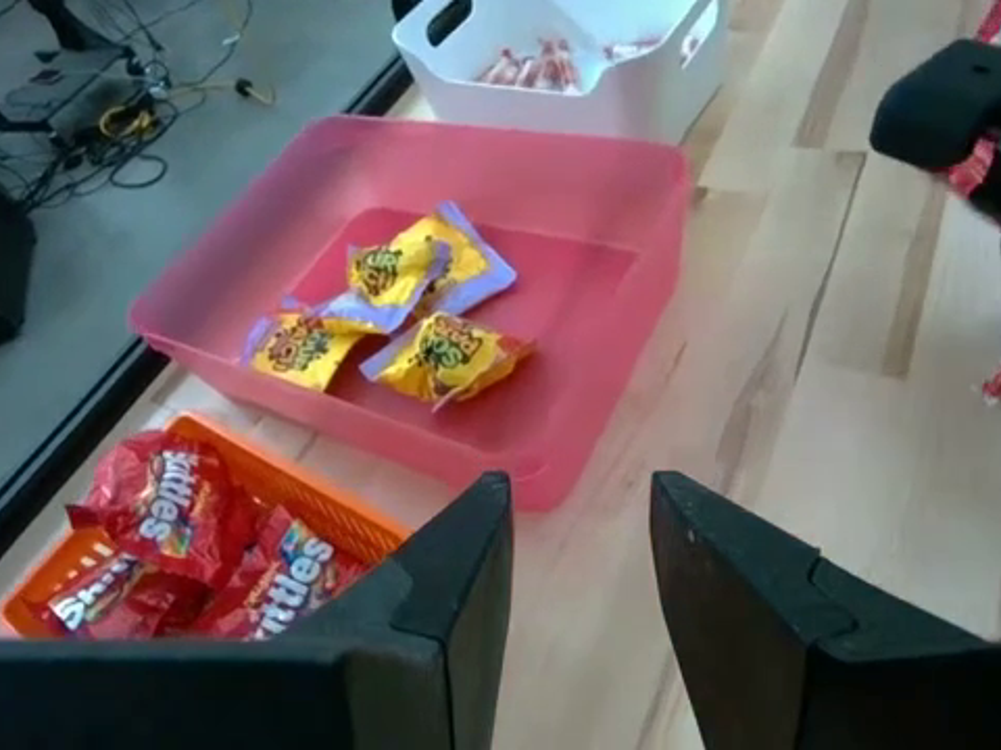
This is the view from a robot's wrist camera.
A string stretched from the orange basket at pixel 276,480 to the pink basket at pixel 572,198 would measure 21.7 cm.
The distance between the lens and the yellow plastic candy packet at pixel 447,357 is 32.5 cm.
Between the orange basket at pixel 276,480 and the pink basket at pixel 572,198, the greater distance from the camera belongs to the pink basket.
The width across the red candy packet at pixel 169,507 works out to 7.0 cm.
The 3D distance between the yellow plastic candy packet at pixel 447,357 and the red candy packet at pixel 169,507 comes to 13.4 cm.
